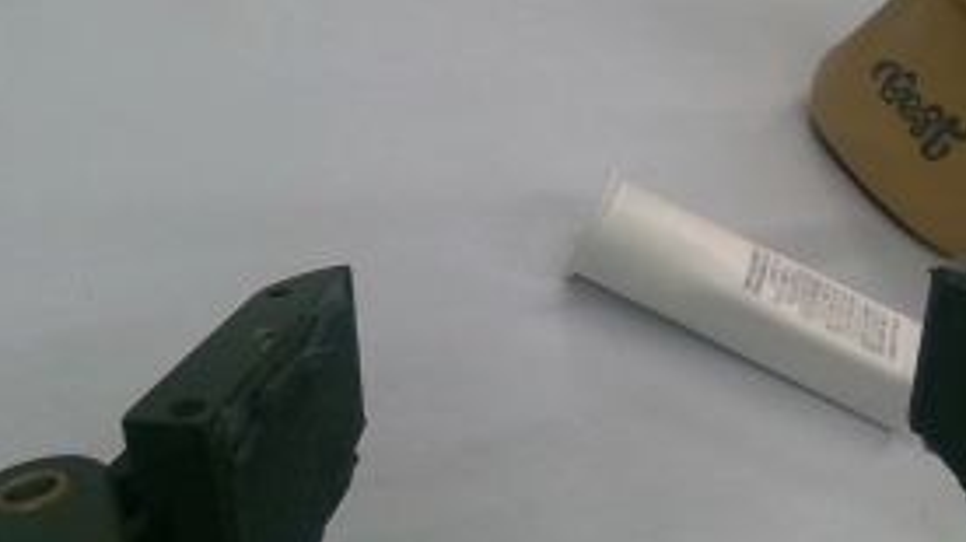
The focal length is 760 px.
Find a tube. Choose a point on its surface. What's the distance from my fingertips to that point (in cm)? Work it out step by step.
Where the fingertips would meet: pixel (627, 314), depth ≈ 11.2 cm
Tube: pixel (824, 337), depth ≈ 16.7 cm
Forward = object depth - fingertip depth = 16.7 - 11.2 = 5.5 cm
Right of the fingertips ≈ 4.8 cm
Down from the fingertips ≈ 0.6 cm
Total distance = √(forward² + right² + down²) = √(5.5² + 4.8² + 0.6²) = 7.3 cm
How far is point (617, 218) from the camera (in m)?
0.167
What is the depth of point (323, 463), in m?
0.084
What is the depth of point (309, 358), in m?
0.080
